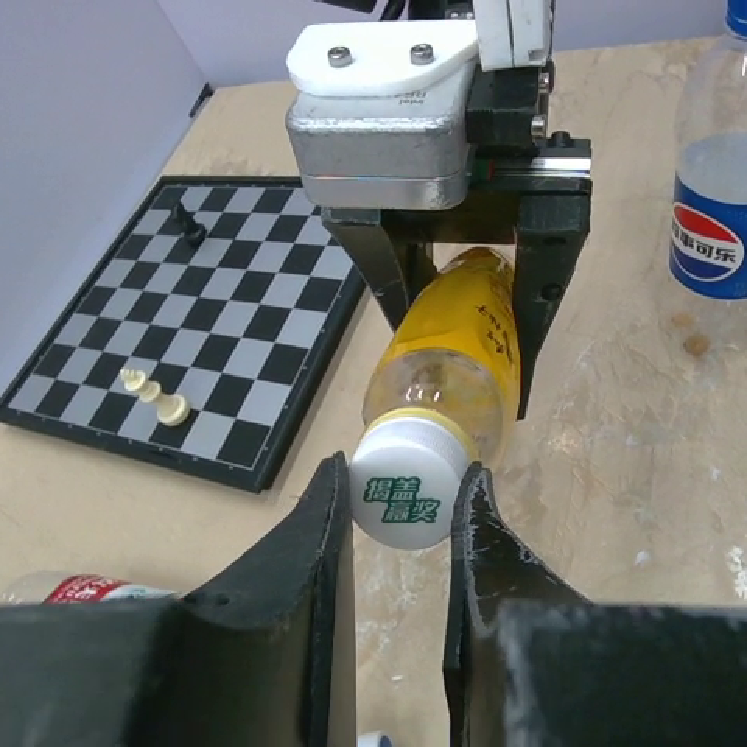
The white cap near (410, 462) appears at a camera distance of 140 mm.
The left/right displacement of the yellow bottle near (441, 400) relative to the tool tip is 8 mm to the right.
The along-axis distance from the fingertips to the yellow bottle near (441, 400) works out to 25 mm.
